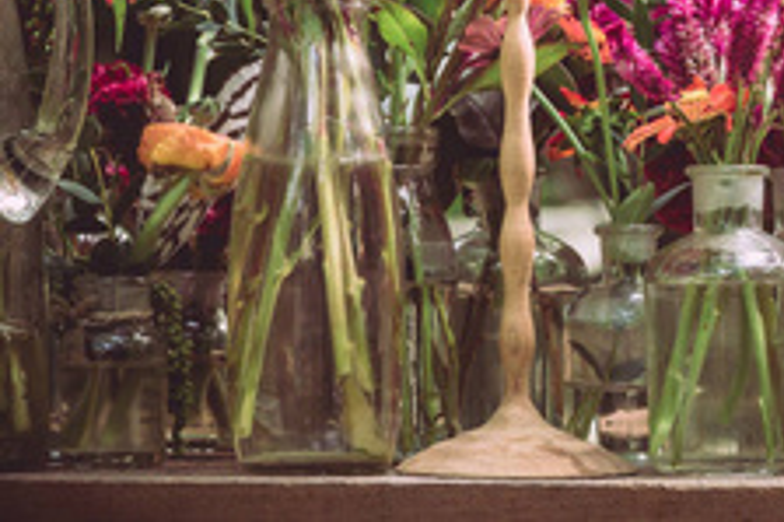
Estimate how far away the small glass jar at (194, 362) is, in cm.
257.3
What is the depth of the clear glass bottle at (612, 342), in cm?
252.3
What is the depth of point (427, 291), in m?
2.518
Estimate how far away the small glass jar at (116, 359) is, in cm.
250.6
